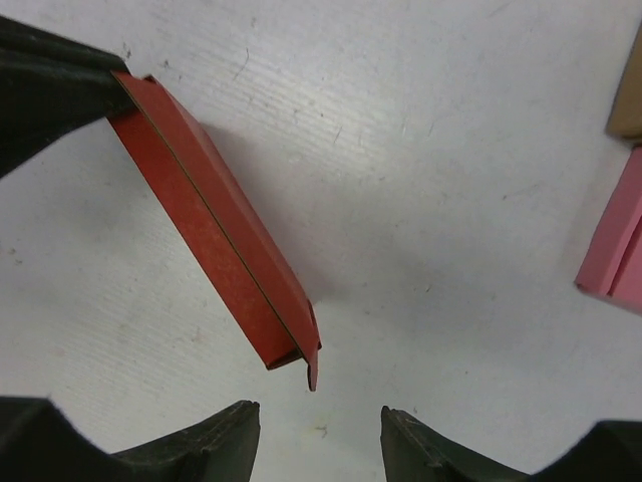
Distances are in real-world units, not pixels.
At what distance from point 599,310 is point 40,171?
34.5cm

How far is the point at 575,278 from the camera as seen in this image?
0.738 ft

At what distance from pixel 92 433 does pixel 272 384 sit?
0.135m

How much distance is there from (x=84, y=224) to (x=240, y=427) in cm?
20.3

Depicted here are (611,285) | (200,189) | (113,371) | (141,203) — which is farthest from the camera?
(113,371)

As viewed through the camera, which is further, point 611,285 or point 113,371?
point 113,371

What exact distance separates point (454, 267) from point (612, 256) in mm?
77

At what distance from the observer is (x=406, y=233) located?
0.228 meters

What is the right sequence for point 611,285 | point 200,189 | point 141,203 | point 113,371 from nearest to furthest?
1. point 200,189
2. point 611,285
3. point 141,203
4. point 113,371

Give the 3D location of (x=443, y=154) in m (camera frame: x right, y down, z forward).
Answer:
(0.070, -0.048, 0.220)

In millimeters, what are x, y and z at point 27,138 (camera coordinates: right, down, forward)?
(-97, -34, 129)

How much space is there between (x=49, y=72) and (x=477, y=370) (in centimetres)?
25.1

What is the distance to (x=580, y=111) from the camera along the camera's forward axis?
0.690ft

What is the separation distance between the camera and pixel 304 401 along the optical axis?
0.252 meters

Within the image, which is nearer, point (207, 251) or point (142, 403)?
point (207, 251)

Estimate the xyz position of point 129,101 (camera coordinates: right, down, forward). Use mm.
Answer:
(-68, -49, 141)

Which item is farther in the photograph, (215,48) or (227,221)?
(215,48)

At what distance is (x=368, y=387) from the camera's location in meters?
0.246

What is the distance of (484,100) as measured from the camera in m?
0.213

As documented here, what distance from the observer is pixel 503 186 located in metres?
0.220

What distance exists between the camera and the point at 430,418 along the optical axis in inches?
9.70

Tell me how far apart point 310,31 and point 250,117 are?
5.7 cm

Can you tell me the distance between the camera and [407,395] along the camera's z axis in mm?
245
